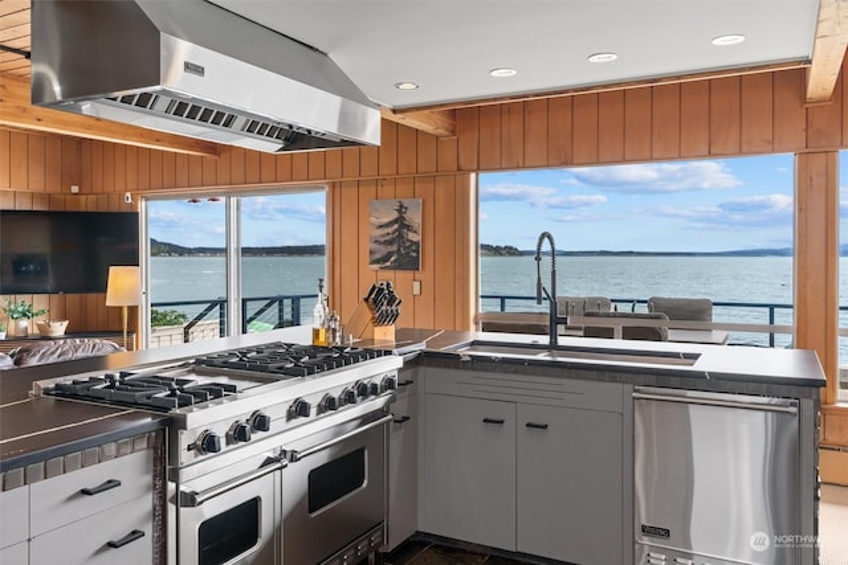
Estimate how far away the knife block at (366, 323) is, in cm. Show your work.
Endpoints: (343, 326), (395, 326)
Real size ≈ 26.8 cm
Size in pixels = 395 - 343 = 52 px
Focal length ≈ 670 px
Depth = focal length · real size / size in pixels = 670 · 26.8 / 52 = 345.3 cm
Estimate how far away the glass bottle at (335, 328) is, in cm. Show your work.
Endpoints: (333, 310), (336, 346)
Real size ≈ 17.0 cm
Size in pixels = √((336 - 333)² + (346 - 310)²) = 36 px
Depth = focal length · real size / size in pixels = 670 · 17.0 / 36 = 316.4 cm
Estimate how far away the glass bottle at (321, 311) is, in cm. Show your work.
Endpoints: (321, 278), (319, 346)
Real size ≈ 33.1 cm
Size in pixels = √((321 - 319)² + (346 - 278)²) = 68 px
Depth = focal length · real size / size in pixels = 670 · 33.1 / 68 = 326.1 cm
